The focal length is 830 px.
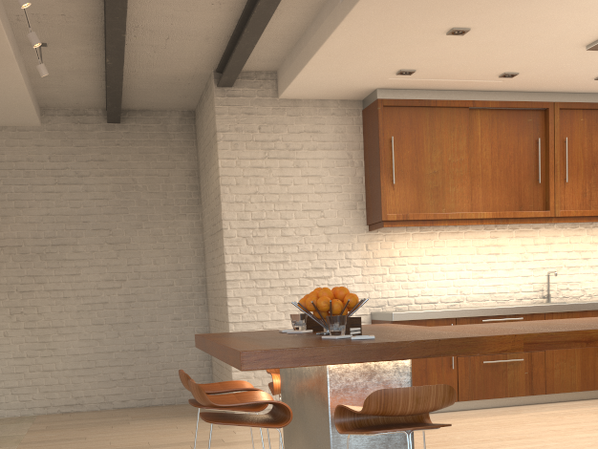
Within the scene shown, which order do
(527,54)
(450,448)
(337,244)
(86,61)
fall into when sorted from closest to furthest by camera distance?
(450,448) < (527,54) < (86,61) < (337,244)

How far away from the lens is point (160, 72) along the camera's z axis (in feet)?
25.1

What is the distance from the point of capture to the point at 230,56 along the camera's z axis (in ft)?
23.4

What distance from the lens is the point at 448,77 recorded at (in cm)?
722

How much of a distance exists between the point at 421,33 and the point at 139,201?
156 inches

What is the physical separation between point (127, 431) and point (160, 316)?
193cm

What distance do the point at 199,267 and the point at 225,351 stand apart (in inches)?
224

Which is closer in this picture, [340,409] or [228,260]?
[340,409]

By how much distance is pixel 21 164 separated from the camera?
28.6 feet

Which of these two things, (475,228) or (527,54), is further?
(475,228)

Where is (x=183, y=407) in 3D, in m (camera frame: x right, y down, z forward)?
(-1.20, 1.87, 8.53)

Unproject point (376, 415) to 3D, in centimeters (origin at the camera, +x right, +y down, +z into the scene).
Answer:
(28, 68, 294)

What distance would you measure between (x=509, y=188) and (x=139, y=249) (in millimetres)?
3785

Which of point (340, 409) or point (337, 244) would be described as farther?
point (337, 244)

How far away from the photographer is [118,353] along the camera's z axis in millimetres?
8730

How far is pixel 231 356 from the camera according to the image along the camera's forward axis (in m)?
3.21

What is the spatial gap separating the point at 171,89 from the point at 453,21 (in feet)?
10.9

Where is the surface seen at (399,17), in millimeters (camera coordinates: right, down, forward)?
(645, -1273, 5663)

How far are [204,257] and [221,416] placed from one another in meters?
5.54

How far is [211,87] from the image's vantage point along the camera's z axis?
7.74 meters

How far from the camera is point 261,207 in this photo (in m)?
7.62

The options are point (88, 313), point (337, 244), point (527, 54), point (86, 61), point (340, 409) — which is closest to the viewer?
point (340, 409)

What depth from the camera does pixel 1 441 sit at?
6.88 m
